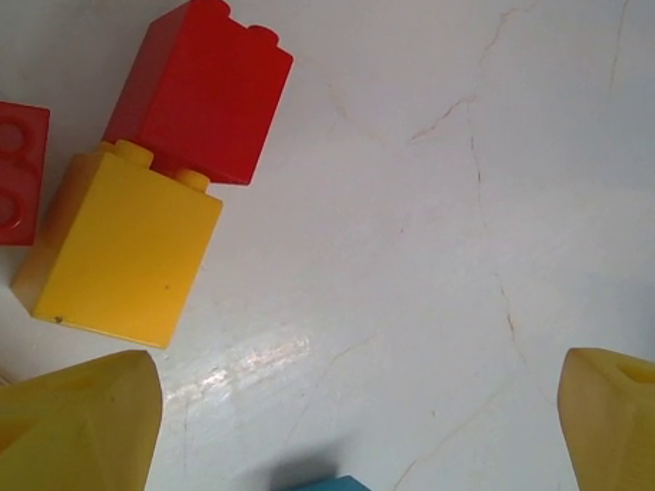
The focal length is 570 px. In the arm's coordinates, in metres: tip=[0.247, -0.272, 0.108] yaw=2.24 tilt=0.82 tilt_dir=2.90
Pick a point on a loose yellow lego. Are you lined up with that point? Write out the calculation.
Loose yellow lego: at (119, 245)
Going straight down, the gripper lands at: (156, 296)
Gap right in the image ≈ -0.019 m
Gap up in the image ≈ 0.019 m
Image right, in the arm's axes = (cos(yaw), sin(yaw)) = (cos(2.24), sin(2.24)) = (-0.620, 0.784)
Image up, in the arm's axes = (-sin(yaw), cos(yaw)) = (-0.784, -0.620)
Move = gap right × image right + gap up × image up = -0.019 × (-0.620, 0.784) + 0.019 × (-0.784, -0.620) = (-0.003, -0.027) m
Goal = tip + move = (0.247, -0.272) + (-0.003, -0.027) = (0.244, -0.299) m
Length of the move = √((-0.003)² + (-0.027)²) = 0.027 m
Lined up (within 0.02 m)? 0.027 ≥ 0.02, so no
